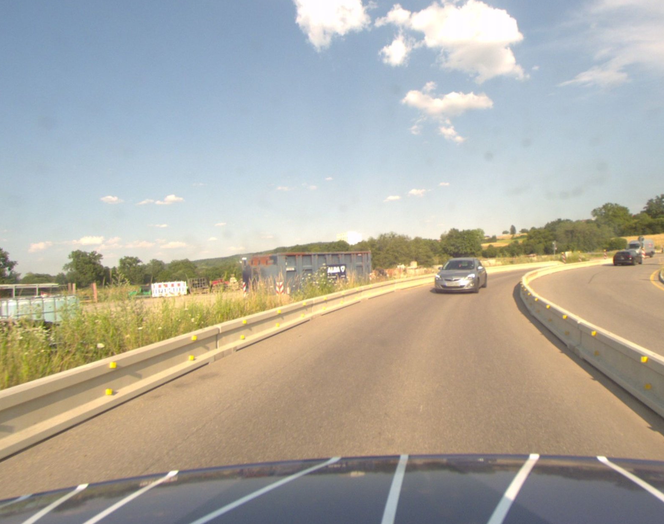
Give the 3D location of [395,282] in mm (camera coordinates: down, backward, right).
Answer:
(964, -17340, 3030)

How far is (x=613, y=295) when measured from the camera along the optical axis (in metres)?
13.0

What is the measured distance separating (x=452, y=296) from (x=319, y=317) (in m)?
6.48

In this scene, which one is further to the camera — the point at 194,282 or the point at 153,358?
the point at 194,282

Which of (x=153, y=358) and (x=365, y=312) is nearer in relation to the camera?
(x=153, y=358)

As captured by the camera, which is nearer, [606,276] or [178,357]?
[178,357]

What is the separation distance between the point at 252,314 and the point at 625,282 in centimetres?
1920

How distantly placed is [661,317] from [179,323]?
10.8 m

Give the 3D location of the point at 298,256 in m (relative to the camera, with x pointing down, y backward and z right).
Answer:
(-0.23, -17.66, -1.31)

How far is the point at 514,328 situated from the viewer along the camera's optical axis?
26.2 feet

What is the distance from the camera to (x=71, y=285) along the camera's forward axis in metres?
30.4

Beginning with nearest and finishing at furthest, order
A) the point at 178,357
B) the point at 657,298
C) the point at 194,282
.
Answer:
the point at 178,357 → the point at 657,298 → the point at 194,282

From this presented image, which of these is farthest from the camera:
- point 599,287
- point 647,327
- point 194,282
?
point 194,282

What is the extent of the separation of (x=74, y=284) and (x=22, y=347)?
92.9 feet

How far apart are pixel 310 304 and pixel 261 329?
2643 mm

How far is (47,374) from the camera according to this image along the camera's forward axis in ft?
16.8

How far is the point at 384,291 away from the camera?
52.7 feet

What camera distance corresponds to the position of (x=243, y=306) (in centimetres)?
828

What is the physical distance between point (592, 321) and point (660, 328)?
4.53 ft

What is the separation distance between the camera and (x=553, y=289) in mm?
15668

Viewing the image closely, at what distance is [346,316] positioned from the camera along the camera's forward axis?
435 inches

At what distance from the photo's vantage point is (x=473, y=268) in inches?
675

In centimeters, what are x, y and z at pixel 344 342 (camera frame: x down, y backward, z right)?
(159, -764, 31)
